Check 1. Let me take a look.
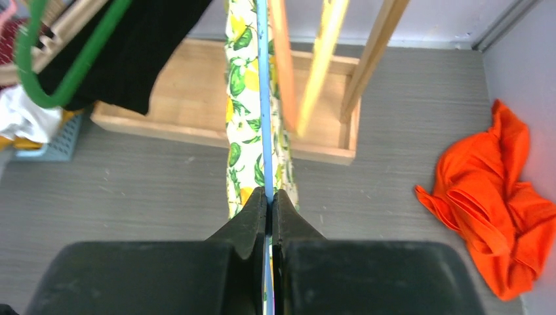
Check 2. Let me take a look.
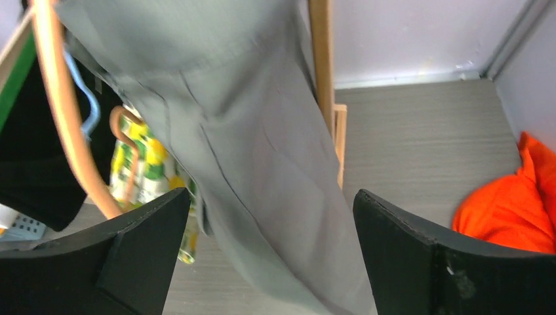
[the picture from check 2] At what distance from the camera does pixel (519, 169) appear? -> 19.0 inches.
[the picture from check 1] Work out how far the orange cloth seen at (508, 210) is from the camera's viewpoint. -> 21.7 inches.
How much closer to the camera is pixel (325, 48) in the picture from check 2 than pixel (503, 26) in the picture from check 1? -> 14.9 inches.
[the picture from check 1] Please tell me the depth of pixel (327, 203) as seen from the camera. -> 23.4 inches.
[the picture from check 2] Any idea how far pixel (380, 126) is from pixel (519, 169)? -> 9.5 inches.
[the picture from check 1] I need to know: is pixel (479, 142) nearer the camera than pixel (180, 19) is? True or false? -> False.
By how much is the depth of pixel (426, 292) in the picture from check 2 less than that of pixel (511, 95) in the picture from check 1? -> 21.3 inches.
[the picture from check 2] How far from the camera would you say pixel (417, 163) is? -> 20.8 inches.
